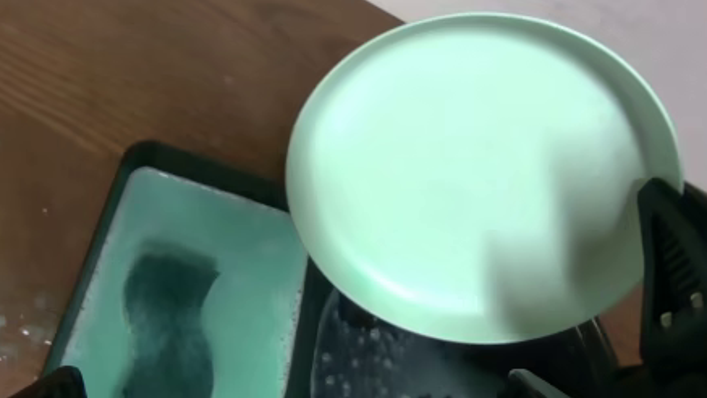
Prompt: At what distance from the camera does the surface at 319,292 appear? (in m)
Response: It's 0.467m away.

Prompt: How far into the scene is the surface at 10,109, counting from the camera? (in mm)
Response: The surface at 10,109 sits about 409mm away.

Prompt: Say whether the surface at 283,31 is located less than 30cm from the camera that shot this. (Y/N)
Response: N

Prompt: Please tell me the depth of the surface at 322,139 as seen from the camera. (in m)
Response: Close to 0.278m.

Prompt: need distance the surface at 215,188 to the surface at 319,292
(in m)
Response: ~0.131m

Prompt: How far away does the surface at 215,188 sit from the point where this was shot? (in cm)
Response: It's about 46.0cm away.

